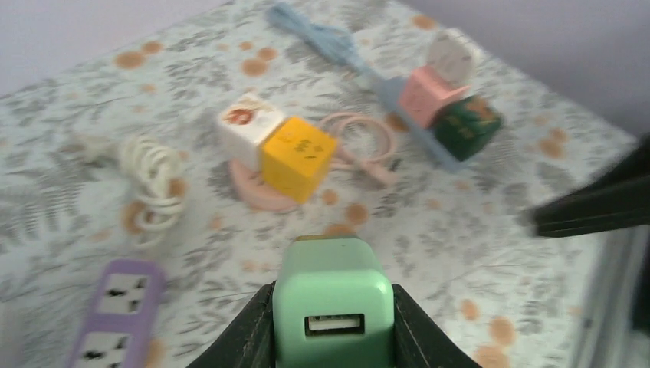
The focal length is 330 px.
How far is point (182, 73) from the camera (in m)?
0.488
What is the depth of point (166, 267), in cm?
34.1
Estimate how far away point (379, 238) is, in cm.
39.6
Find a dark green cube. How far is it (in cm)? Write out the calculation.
Pixel: (467, 122)
Edges: (444, 147), (487, 103)
Apparent span = sqrt((487 - 444)**2 + (147 - 103)**2) = 62 px
Physical span ~ 7.5 cm
Distance from the camera = focal length * physical span / apparent span = 330 * 7.5 / 62 = 39.9 cm
